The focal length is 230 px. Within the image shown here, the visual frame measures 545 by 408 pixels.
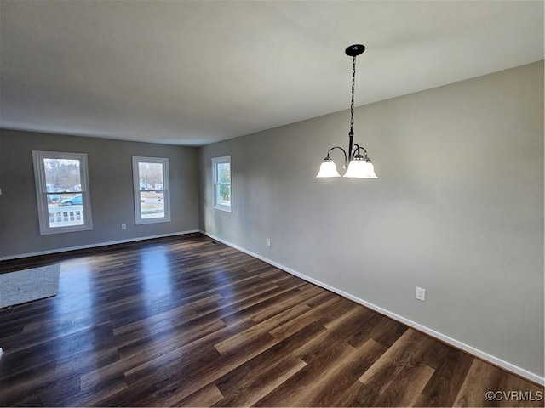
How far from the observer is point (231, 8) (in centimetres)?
118

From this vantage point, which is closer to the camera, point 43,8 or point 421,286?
point 43,8

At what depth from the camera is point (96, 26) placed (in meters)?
1.31

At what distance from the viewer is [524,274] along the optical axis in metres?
1.79

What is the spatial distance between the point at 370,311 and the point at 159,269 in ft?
10.5

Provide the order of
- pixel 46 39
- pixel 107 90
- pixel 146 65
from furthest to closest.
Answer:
pixel 107 90
pixel 146 65
pixel 46 39

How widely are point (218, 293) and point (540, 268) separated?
3084mm

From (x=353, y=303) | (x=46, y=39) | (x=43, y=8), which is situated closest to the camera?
(x=43, y=8)

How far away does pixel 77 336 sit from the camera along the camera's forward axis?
7.27 feet

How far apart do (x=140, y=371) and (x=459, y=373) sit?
250cm

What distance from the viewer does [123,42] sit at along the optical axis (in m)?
1.46

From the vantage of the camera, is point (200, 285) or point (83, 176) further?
point (83, 176)

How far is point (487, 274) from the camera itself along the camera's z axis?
6.40ft

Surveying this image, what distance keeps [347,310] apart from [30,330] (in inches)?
129

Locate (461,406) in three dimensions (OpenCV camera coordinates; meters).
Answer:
(1.27, 1.37, 1.57)

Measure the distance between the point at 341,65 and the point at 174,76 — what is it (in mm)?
1339

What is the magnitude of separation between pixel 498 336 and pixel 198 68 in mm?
3237

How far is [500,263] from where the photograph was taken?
189 centimetres

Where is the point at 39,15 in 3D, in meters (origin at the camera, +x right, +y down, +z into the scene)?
(-1.22, -0.99, 1.22)

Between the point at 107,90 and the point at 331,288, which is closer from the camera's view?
the point at 107,90

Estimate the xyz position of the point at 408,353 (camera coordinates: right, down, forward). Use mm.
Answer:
(1187, 1307, 2043)

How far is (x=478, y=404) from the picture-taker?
160 centimetres

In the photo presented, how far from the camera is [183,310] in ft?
8.73
